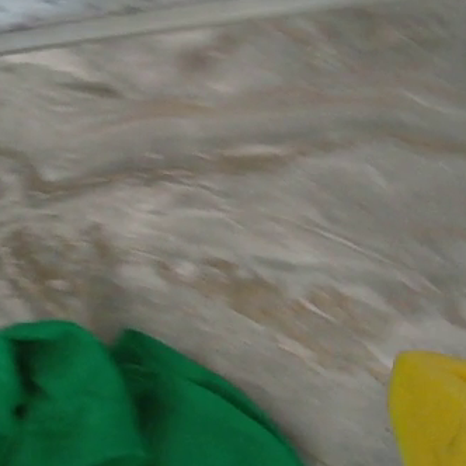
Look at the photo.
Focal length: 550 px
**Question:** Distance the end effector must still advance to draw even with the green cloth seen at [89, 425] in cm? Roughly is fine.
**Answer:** 14 centimetres

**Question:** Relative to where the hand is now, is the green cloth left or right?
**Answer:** left

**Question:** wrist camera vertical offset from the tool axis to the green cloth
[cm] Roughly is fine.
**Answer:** down by 17 centimetres

